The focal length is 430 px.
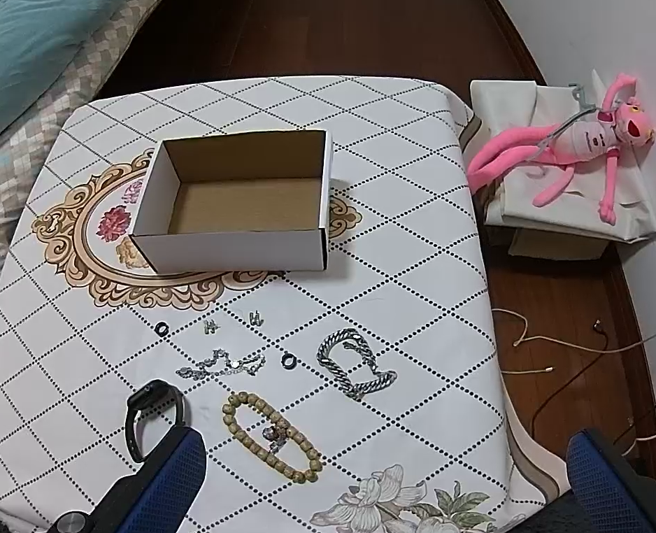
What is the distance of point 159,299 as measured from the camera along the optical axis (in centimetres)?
39.8

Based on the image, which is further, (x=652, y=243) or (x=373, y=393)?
(x=652, y=243)

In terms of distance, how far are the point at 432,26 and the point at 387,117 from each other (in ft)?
3.829

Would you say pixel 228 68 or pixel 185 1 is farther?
pixel 185 1

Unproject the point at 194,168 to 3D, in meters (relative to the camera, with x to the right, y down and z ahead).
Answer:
(-0.146, -0.106, 0.443)

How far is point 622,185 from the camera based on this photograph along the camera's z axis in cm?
71.1

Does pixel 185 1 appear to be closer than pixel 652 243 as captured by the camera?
No

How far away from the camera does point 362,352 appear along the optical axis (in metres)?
0.364

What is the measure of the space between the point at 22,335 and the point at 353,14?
4.936 feet

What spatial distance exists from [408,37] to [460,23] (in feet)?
0.871

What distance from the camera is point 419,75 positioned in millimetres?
1229

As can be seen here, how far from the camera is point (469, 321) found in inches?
14.73

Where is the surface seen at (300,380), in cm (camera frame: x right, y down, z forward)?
(-2.5, 9.6, 35.6)

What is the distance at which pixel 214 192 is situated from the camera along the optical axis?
455 millimetres

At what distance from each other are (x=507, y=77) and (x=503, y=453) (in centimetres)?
129.4

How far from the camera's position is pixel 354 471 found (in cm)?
31.8

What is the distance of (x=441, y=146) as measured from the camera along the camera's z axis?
48.1cm

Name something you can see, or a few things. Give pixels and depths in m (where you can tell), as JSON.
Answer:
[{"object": "black watch band", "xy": [149, 416]}, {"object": "empty white cardboard box", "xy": [243, 213], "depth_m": 0.439}, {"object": "wooden bead bracelet", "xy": [271, 437]}, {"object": "thin silver chain", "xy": [222, 365]}, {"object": "silver chain bracelet", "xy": [355, 367]}, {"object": "patterned tablecloth", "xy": [411, 280], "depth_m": 0.398}]
